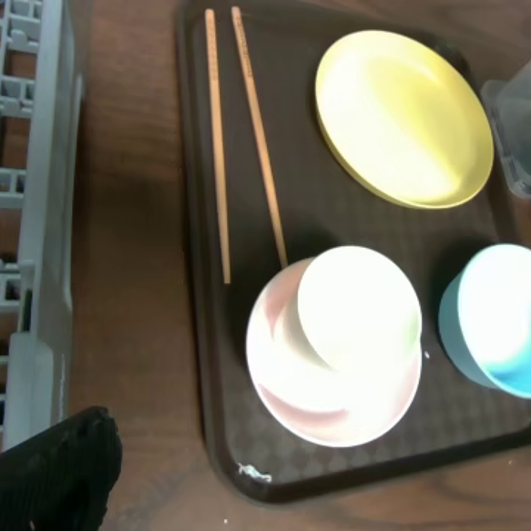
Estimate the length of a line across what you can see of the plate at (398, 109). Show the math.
Physical size ≈ 18.5 cm
Opposite edges: (329, 48), (475, 194)
Size in pixels = √((475 − 329)² + (194 − 48)²) = 206 px
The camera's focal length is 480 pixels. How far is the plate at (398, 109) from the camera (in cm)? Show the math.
Depth = focal length × physical size / size in pixels = 480 × 18.5 / 206 = 43.1 cm
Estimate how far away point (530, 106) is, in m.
0.475
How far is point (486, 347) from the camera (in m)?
0.393
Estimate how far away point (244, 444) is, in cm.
30.5
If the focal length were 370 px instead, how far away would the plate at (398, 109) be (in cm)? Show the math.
Depth = focal length × physical size / size in pixels = 370 × 18.5 / 206 = 33.2 cm
